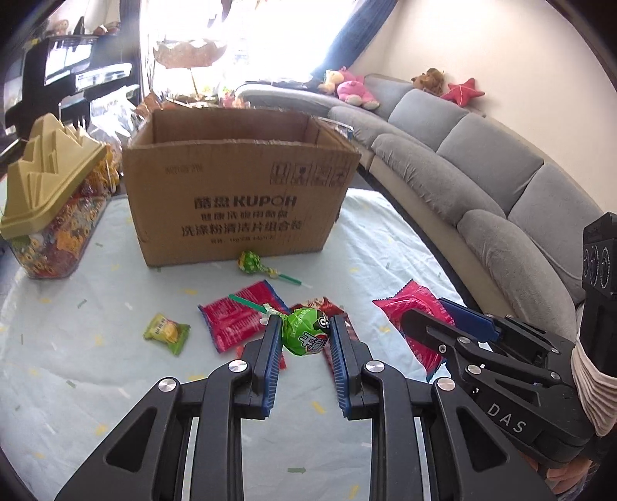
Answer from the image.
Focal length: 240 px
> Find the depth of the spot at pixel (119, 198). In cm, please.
approx. 30.4 centimetres
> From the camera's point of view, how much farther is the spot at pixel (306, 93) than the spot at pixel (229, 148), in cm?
approx. 140.6 centimetres
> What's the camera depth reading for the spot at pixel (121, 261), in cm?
approx. 23.0 centimetres
